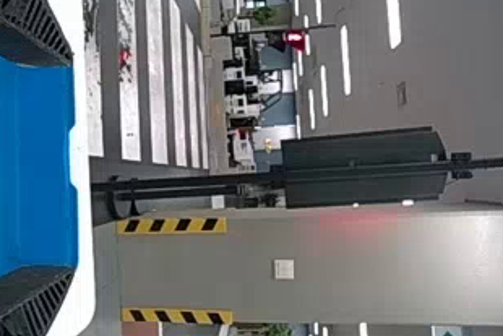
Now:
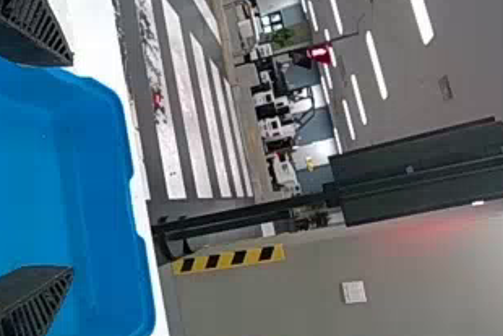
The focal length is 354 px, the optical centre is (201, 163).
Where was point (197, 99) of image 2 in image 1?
[166, 63]
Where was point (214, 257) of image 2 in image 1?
[159, 221]
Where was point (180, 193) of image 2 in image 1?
[135, 155]
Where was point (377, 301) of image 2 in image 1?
[303, 279]
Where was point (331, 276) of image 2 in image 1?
[265, 253]
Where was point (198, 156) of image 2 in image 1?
[159, 121]
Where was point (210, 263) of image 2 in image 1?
[154, 227]
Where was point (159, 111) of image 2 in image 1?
[125, 68]
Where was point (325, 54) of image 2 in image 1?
[300, 40]
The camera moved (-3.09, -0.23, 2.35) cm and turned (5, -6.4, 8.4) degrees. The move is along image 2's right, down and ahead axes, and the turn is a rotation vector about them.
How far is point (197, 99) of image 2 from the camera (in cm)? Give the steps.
In image 1: (166, 63)
Lens distortion: small
Without the rotation = (166, 63) rotated by (-5, 6.4, -8.4) degrees = (194, 99)
Parallax in x = 194 − 197 = -3 px, too small to triangulate
Depth by eye ≈ 424.6 cm
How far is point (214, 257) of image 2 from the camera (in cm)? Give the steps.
In image 1: (159, 221)
Lens distortion: small
Without the rotation = (159, 221) rotated by (-5, 6.4, -8.4) degrees = (210, 255)
Parallax in x = 210 − 214 = -4 px, too small to triangulate
Depth by eye ≈ 248.4 cm
